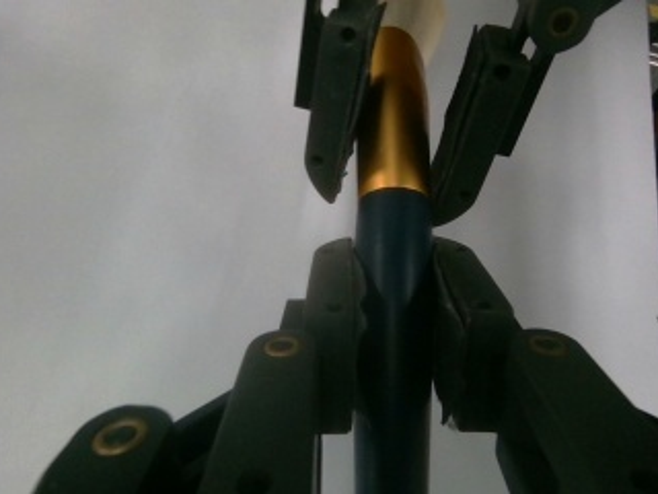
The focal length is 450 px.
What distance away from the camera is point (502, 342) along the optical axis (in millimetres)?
68

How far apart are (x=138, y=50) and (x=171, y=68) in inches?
0.59

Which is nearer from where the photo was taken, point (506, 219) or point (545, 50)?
point (545, 50)

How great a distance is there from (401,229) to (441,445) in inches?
3.15

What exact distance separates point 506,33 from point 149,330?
0.122 meters

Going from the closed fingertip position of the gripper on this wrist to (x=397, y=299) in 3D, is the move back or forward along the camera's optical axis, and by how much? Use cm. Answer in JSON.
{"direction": "back", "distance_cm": 3.2}

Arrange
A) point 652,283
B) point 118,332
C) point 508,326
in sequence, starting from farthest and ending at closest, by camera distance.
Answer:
point 652,283 → point 118,332 → point 508,326

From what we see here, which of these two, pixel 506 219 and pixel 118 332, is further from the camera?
pixel 506 219

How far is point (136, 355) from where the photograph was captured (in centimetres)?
13.3

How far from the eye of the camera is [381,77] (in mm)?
96

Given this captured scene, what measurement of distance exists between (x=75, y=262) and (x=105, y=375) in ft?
0.121

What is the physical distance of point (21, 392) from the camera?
12.6 cm

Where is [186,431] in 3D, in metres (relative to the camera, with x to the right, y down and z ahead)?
(-0.020, 0.026, 0.064)

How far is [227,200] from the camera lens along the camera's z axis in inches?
6.03

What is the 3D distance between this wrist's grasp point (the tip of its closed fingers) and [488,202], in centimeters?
7.2

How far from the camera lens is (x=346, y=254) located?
3.53 inches

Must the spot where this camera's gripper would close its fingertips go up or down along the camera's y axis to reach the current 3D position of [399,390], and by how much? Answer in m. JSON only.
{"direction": "down", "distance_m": 0.017}

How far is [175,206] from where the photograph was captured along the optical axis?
151 millimetres

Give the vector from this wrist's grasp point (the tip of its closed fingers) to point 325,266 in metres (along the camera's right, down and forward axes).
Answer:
(-0.015, -0.004, -0.026)

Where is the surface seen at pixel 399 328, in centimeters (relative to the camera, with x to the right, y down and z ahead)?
(1.3, 1.5, 7.9)

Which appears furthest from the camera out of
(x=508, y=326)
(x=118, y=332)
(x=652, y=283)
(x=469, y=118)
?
(x=652, y=283)

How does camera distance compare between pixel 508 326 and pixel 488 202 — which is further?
pixel 488 202

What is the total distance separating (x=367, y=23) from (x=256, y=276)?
0.281ft

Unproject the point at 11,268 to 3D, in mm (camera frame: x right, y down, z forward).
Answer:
(-96, 7, 138)

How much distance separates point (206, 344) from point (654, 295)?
15.9cm

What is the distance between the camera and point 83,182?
15.0 cm

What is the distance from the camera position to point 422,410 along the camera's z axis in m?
0.078
